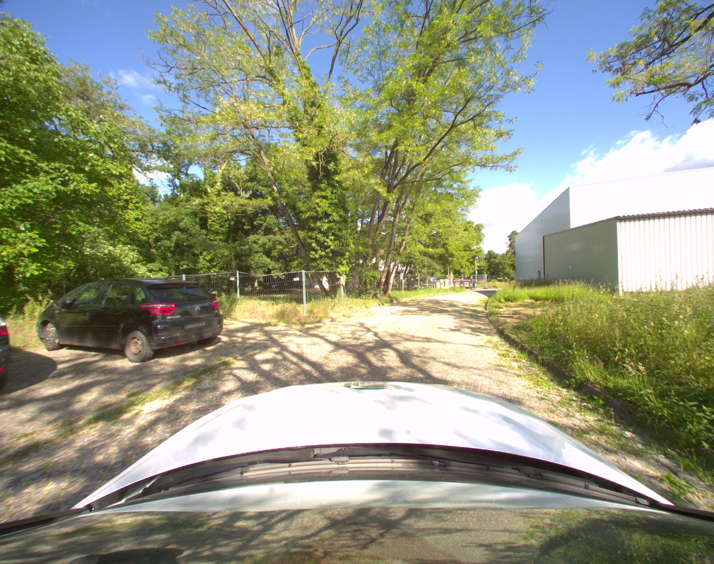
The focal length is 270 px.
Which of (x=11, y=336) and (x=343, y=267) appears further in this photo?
(x=343, y=267)

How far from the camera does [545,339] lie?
546 cm

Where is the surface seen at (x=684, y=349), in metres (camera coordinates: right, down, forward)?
(3.88, 0.82, 3.21)

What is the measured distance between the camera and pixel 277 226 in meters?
30.5

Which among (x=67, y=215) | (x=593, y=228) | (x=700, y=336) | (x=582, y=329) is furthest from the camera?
(x=593, y=228)

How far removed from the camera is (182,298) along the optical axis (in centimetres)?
571

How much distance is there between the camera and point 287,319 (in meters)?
10.5

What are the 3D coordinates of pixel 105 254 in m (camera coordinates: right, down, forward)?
(-16.91, -1.67, 17.61)

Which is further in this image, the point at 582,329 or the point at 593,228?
the point at 593,228

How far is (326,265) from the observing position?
13.6m

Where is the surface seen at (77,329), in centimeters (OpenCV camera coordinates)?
(-622, 105, 584)

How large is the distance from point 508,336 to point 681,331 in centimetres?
367

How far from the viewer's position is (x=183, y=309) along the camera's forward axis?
563cm

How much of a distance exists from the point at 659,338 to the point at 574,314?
6.58 ft

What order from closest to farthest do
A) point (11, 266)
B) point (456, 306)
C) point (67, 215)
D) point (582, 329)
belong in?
point (582, 329) → point (11, 266) → point (67, 215) → point (456, 306)

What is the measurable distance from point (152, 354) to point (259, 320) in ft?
18.1

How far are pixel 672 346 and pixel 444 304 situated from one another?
13.1m

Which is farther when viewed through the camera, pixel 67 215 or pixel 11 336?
pixel 67 215

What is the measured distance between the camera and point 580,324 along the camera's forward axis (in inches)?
205

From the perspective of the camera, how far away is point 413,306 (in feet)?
50.7

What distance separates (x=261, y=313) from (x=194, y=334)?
5713 millimetres

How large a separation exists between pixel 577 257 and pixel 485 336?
17.1 meters

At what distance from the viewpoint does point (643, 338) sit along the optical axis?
383 cm
